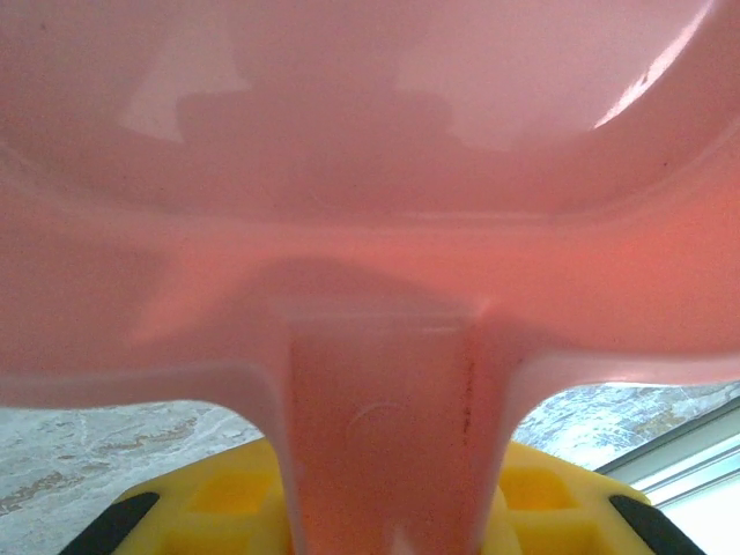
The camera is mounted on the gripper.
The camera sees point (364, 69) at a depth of 6.9 centimeters.
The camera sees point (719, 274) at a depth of 5.9 centimeters.
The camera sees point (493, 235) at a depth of 7.1 centimeters.
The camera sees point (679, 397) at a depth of 16.5 centimeters.
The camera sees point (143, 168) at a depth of 7.2 centimeters.
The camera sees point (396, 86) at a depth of 7.0 centimeters.
